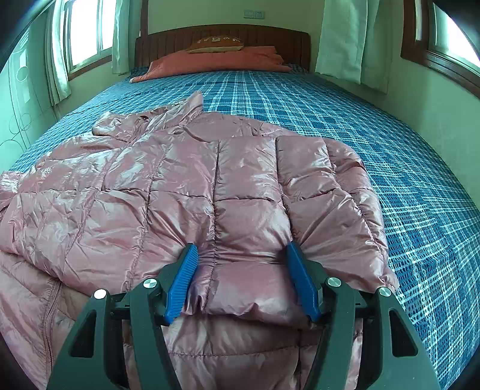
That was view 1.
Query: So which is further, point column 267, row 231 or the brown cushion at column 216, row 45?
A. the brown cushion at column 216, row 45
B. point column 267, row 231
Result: A
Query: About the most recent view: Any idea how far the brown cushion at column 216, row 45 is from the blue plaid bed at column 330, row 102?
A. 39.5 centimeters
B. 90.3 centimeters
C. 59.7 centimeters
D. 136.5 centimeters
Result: B
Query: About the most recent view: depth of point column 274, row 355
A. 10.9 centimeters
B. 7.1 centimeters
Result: B
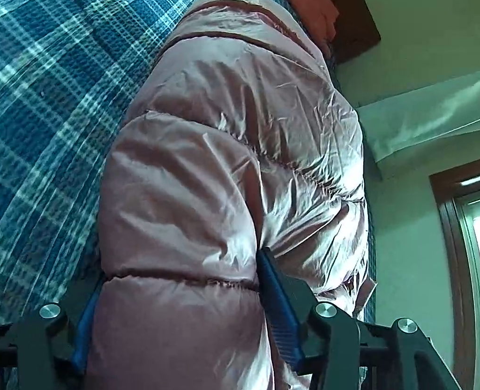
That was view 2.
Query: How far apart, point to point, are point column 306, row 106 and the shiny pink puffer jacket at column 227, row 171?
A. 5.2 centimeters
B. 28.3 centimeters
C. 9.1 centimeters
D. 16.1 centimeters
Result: A
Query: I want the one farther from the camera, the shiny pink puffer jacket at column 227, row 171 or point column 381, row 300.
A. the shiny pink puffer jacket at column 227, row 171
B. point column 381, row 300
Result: B
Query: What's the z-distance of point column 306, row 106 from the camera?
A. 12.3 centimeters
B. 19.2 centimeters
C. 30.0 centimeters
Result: A
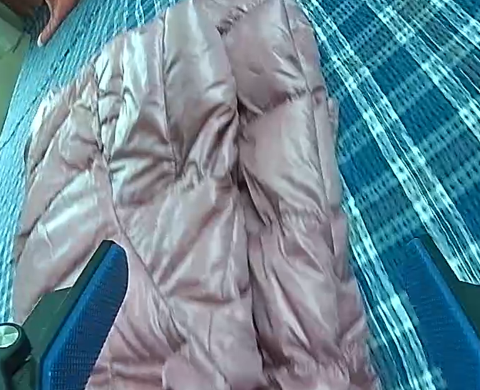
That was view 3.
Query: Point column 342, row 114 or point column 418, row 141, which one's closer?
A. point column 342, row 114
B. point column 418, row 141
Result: B
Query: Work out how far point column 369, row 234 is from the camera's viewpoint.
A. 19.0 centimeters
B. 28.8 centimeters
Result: A
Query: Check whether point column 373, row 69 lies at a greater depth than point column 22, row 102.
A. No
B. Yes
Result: A
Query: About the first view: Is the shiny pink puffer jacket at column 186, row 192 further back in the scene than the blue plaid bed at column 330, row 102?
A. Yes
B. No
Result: B
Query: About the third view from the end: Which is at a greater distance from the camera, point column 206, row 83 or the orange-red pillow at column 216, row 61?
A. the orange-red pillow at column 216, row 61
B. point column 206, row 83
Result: A
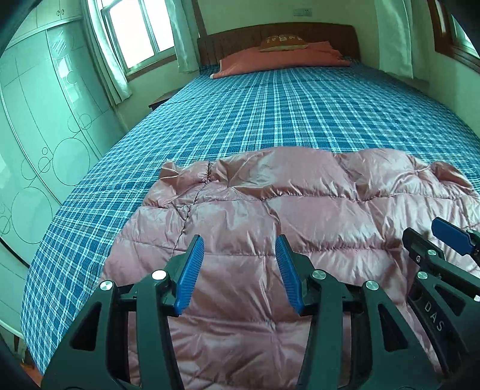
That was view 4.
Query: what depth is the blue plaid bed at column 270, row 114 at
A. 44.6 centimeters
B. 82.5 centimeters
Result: A
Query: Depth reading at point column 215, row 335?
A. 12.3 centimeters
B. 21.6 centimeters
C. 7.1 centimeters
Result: A
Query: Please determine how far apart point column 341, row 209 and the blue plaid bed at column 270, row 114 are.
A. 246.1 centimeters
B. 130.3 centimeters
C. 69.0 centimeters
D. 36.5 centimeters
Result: D
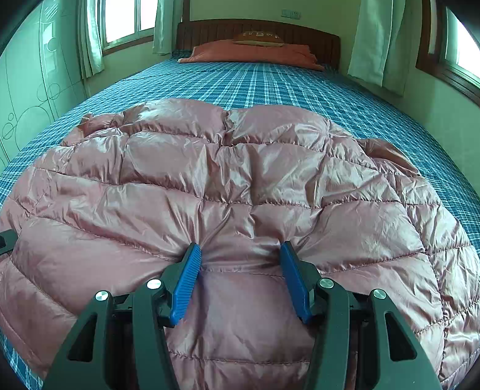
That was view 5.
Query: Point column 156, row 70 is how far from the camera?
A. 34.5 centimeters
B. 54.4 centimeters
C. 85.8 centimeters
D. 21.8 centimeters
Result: C
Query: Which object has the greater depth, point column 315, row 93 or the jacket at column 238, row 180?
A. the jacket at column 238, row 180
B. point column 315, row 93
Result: B
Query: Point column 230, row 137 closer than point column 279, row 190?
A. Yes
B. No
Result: B
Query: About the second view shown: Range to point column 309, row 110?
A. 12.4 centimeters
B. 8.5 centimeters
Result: A
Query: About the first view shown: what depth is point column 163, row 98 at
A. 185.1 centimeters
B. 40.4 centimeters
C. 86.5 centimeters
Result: B
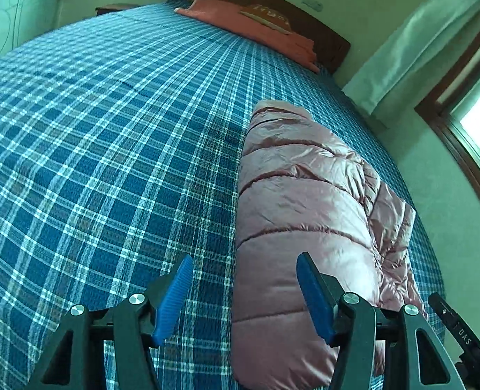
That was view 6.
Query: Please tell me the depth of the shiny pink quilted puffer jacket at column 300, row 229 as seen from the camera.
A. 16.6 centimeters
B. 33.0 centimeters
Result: A
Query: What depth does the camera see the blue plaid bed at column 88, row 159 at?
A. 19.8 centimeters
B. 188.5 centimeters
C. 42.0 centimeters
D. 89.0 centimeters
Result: A
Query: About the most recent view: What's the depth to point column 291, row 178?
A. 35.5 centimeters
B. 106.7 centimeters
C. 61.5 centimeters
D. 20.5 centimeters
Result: D
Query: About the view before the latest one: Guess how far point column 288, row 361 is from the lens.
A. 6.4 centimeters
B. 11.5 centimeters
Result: A
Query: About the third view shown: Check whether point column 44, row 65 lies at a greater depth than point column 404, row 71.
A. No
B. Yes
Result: B
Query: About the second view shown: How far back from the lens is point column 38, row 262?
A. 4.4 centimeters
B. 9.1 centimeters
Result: B
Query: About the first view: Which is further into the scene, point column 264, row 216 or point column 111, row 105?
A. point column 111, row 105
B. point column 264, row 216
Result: A
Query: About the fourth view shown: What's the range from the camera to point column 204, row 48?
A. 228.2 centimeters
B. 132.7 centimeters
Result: B
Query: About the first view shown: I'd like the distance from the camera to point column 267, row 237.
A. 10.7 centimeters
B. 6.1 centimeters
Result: A
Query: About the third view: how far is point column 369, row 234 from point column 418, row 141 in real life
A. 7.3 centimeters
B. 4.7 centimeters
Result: B
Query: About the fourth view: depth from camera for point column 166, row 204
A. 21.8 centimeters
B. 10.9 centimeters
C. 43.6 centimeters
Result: A
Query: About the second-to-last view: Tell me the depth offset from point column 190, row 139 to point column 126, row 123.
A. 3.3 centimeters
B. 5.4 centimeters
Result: A
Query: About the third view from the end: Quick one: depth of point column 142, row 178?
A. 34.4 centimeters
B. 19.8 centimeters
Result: A
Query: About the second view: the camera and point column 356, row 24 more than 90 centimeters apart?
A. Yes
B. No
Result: A
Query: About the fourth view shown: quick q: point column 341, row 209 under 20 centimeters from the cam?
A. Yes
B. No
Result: A
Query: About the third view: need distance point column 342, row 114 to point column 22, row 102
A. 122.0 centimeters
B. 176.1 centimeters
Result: A
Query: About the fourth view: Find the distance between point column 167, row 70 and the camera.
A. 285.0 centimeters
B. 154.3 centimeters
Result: B
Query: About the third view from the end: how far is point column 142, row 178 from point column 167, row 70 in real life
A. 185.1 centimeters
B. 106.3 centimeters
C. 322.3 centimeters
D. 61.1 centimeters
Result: A
